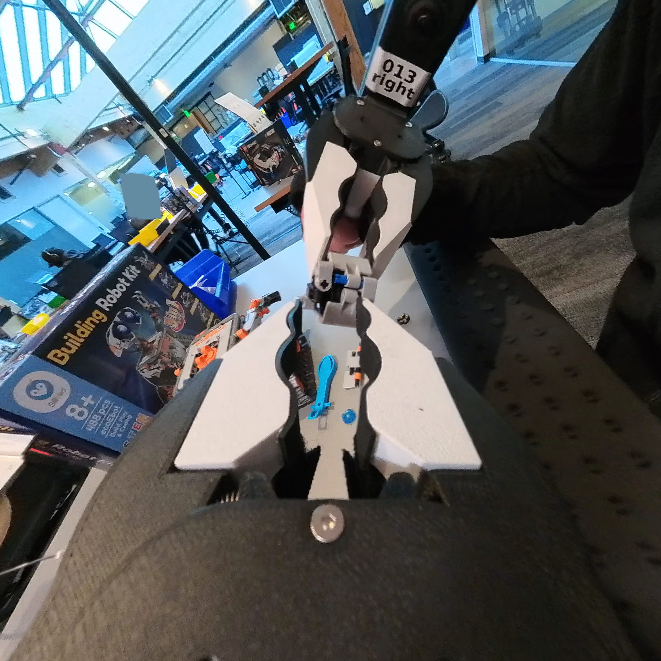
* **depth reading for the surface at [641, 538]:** 148 millimetres
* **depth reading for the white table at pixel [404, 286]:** 398 millimetres
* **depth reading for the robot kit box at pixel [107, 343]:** 373 millimetres
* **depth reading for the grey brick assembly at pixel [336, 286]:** 154 millimetres
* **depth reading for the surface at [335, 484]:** 271 millimetres
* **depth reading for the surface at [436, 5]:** 151 millimetres
